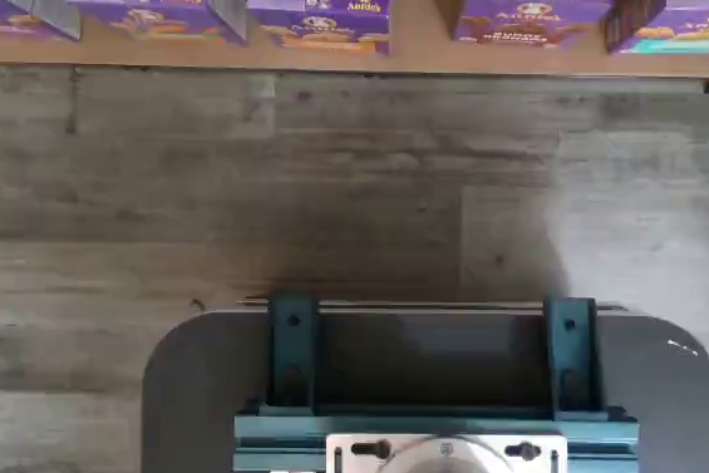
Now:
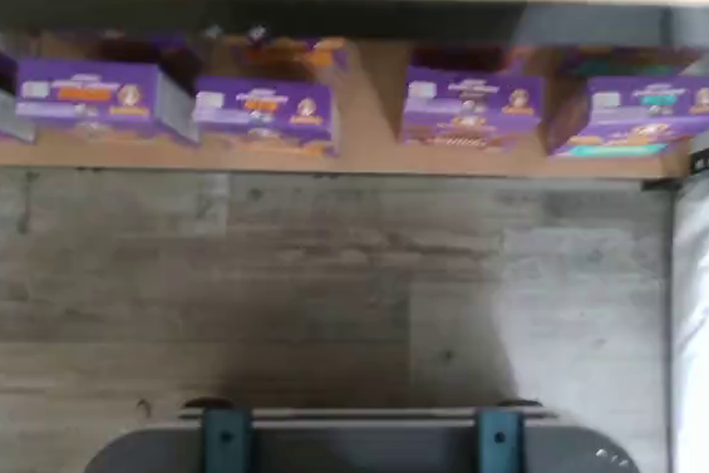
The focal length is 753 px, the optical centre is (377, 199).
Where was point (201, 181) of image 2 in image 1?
[248, 82]
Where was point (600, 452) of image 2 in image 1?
[670, 342]
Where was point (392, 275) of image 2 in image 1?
[442, 179]
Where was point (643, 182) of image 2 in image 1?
[706, 83]
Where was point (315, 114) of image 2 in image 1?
[373, 2]
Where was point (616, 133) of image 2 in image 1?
[688, 24]
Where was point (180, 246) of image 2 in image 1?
[228, 149]
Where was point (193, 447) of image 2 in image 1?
[262, 329]
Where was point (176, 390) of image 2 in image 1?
[228, 290]
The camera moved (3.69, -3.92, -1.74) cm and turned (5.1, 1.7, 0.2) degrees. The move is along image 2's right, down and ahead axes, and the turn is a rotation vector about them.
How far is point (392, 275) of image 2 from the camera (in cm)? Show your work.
Match in image 1: (442, 179)
Lens distortion: small
Without the rotation = (442, 179) rotated by (-5.1, -1.7, -0.2) degrees = (420, 246)
Shift in y = 246 - 275 = -29 px
Pixels from centre = 246 - 199 = 47 px
Depth = (focal length * move down - pixels from centre * move ahead) / shift = (753 * (-3.92) - 47 * (-1.74)) / (-29) = (-2951.76 - (-81.78)) / (-29) = -2869.98 / (-29) = 99.0 cm
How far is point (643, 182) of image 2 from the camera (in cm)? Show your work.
Match in image 1: (706, 83)
Lens distortion: small
Without the rotation = (706, 83) rotated by (-5.1, -1.7, -0.2) degrees = (676, 151)
Shift in x = 676 - 643 = 33 px
Pixels from centre = 676 - 377 = 299 px
Depth = (focal length * move right - pixels from centre * move ahead) / shift = (753 * 3.69 - 299 * (-1.74)) / 33 = (2778.57 - (-520.26)) / 33 = 3298.83 / 33 = 100.0 cm
